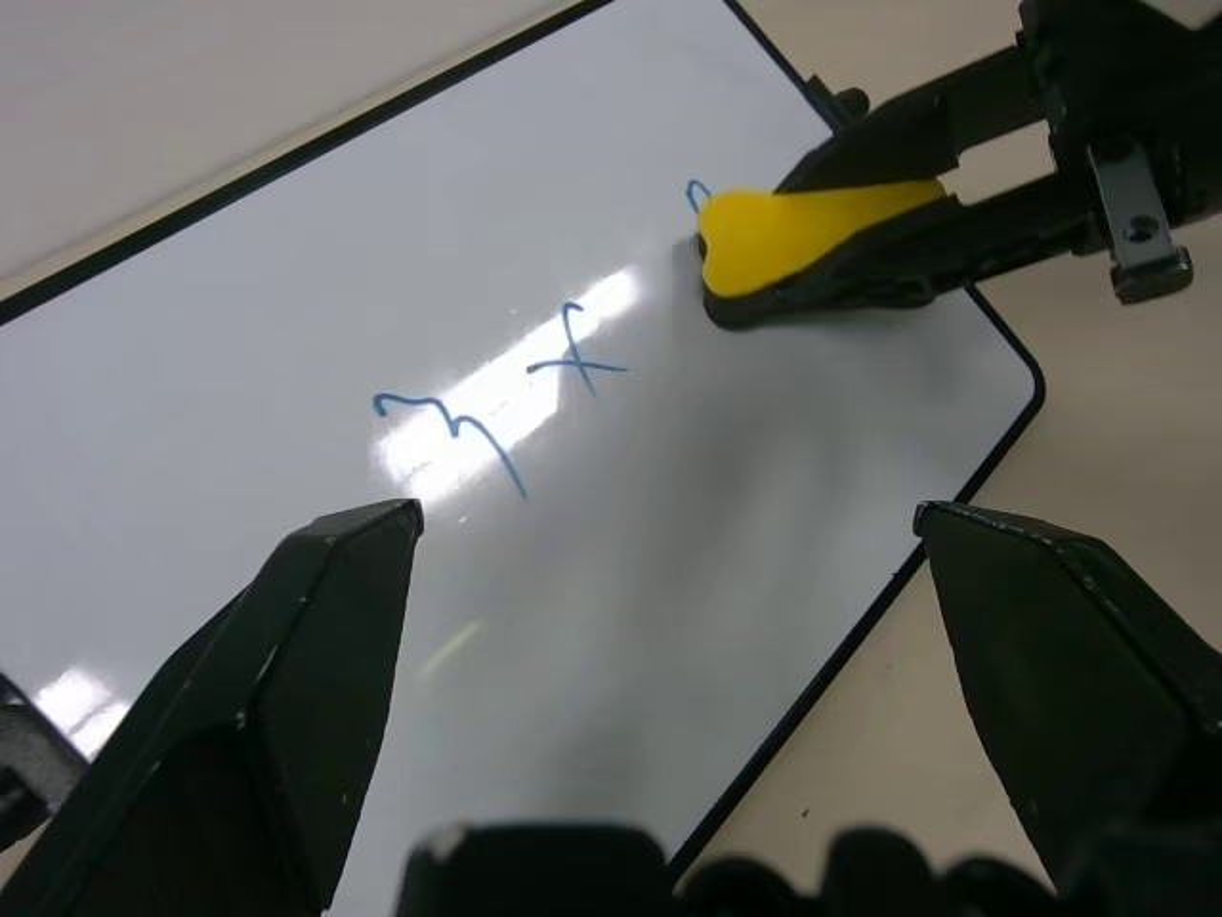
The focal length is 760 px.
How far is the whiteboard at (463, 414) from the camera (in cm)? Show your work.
True size ≈ 20.6 cm
Edges: (322, 140), (690, 852)
Apparent size = √((690 - 322)² + (852 - 140)²) = 801 px
Depth = focal length · true size / apparent size = 760 · 20.6 / 801 = 19.5 cm
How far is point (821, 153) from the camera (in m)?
0.198
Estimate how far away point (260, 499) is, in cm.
17.1
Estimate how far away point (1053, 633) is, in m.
0.074
